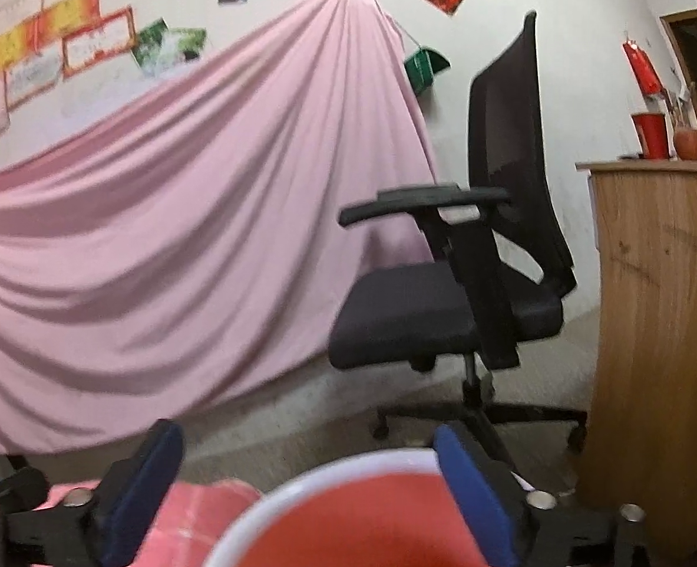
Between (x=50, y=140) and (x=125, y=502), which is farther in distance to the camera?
(x=50, y=140)

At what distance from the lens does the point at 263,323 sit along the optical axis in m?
0.994

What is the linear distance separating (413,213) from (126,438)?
1.062m

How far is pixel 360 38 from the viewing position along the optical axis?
3.204 ft

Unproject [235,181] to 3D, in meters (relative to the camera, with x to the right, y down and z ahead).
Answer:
(-0.303, -0.288, 0.943)

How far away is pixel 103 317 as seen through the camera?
879mm

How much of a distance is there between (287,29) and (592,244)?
1.517 m

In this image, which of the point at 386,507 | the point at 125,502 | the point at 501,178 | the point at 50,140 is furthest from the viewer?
the point at 50,140

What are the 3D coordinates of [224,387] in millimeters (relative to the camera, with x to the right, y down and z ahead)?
(-364, 306, 995)

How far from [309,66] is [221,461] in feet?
4.306

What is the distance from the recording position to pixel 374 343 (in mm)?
574

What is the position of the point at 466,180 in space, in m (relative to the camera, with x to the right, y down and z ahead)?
(0.406, -0.354, 1.155)

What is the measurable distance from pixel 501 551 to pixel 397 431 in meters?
1.075

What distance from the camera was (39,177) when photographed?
76.2cm

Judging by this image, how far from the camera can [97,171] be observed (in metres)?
0.826

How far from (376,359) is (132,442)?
3.214ft

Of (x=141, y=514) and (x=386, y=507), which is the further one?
(x=386, y=507)

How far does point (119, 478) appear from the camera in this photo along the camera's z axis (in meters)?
0.069

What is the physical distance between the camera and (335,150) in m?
1.007

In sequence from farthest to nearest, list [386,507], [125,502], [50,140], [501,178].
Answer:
[50,140], [501,178], [386,507], [125,502]

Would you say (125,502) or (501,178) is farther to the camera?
(501,178)

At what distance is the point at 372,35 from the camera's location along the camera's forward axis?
0.978 meters

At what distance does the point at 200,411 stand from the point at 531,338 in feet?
3.038
